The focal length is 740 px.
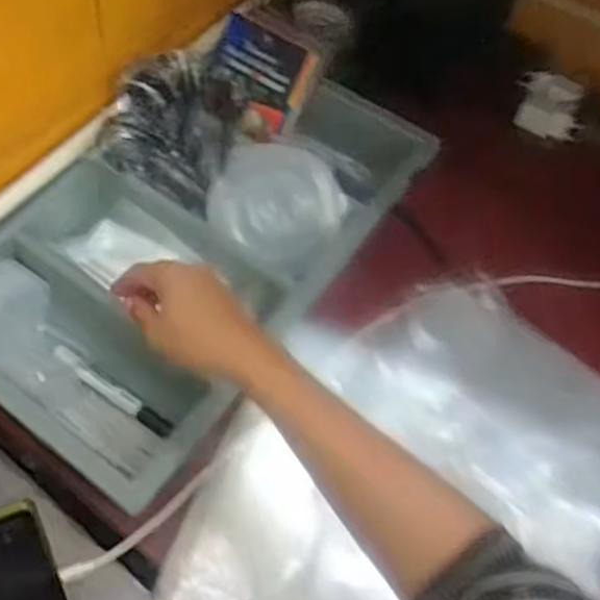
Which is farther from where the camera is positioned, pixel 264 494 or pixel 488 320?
pixel 488 320

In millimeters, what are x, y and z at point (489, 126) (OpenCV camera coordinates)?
(269, -253, 1110)

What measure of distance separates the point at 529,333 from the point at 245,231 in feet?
0.983

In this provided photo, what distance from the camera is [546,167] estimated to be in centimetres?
105.9

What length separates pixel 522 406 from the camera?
2.318 feet

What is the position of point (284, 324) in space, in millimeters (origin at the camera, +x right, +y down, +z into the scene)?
(-16, 22, 700)

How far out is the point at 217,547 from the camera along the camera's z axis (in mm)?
631

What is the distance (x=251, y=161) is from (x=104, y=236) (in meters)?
0.171

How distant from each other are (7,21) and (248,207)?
0.292 meters

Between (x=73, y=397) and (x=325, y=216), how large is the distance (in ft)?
0.974

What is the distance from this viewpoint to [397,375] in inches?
27.82

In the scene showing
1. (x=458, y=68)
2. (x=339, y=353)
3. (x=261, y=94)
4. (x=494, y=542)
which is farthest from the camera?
(x=458, y=68)

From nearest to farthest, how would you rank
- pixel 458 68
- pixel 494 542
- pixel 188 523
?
pixel 494 542 → pixel 188 523 → pixel 458 68

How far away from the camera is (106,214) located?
29.80 inches

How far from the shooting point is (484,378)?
72.5cm

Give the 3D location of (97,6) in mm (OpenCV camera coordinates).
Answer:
(-185, -269, 647)

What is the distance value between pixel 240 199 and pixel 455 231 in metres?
0.537

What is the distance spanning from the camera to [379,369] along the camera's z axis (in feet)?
2.318

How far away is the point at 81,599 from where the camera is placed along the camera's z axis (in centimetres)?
61.3

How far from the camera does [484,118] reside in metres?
1.108

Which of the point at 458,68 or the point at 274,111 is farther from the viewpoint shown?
the point at 458,68

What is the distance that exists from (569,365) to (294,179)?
31.4cm

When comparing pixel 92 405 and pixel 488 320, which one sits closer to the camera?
pixel 92 405
